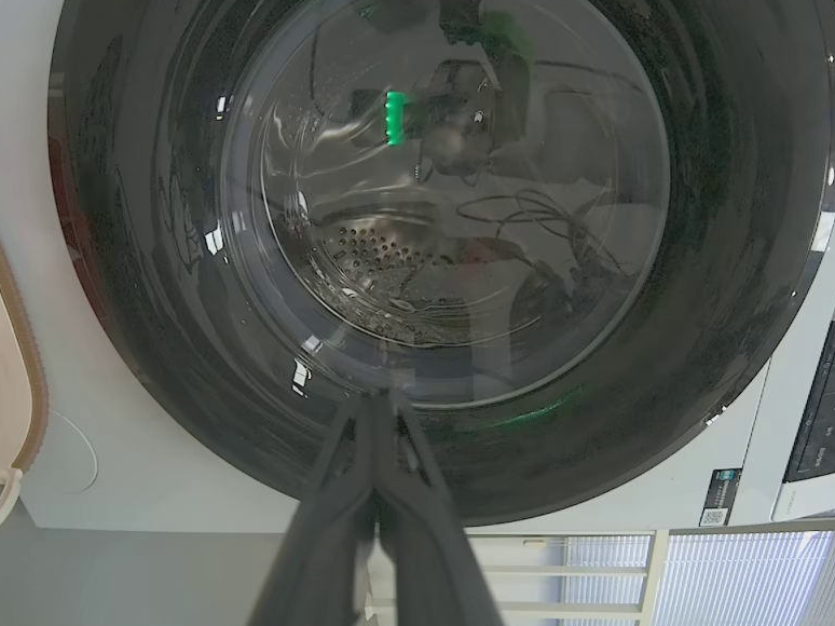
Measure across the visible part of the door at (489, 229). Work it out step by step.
Actual size ≈ 41.9 cm
Edges: (89, 229), (812, 229)
Size in pixels = 812 - 89 = 723 px
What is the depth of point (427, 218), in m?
0.353
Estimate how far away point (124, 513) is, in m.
0.480
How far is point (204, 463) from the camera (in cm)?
44.1
